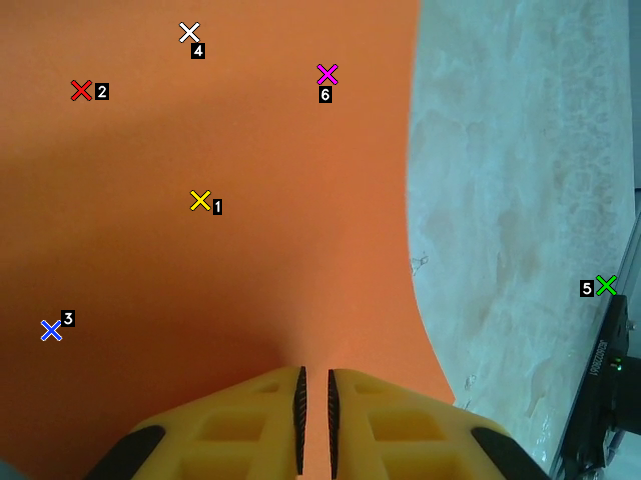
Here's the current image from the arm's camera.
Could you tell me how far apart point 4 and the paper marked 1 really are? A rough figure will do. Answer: 0.03 m
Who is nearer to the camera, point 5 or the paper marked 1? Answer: the paper marked 1
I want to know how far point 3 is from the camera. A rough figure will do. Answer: 0.06 m
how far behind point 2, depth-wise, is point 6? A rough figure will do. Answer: 0.04 m
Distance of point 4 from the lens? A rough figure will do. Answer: 0.08 m
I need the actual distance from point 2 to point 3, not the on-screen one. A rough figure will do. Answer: 0.04 m
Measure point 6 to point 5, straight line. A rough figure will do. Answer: 0.39 m
